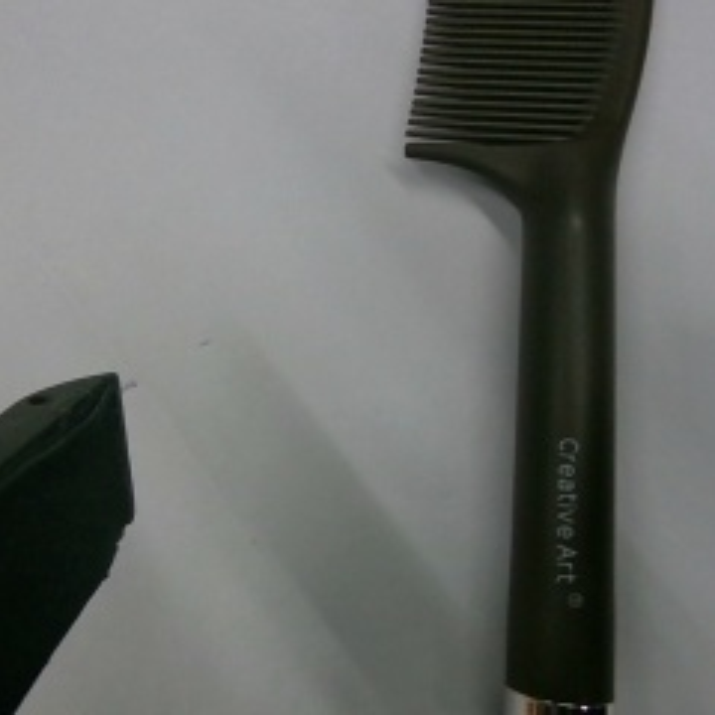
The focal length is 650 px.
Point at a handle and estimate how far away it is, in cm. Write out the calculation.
Location: (561, 662)
Edges: (516, 440), (612, 440)
Apparent size = 612 − 516 = 96 px
True size ≈ 1.7 cm
Depth = focal length × true size ÷ apparent size = 650 × 1.7 ÷ 96 = 11.5 cm
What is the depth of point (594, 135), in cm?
13.4
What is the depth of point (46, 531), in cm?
6.8
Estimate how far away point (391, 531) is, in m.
0.13
